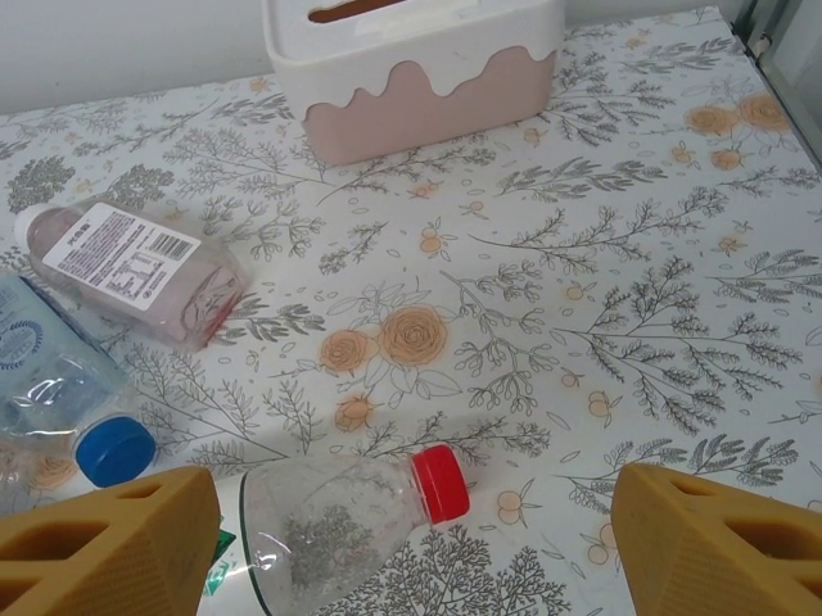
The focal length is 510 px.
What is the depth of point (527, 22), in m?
0.301
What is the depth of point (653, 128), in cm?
35.0
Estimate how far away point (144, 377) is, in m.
0.305
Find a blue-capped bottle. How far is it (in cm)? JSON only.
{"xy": [67, 398], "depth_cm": 25.2}
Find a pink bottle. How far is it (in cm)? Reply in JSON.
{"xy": [156, 276], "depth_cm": 28.8}
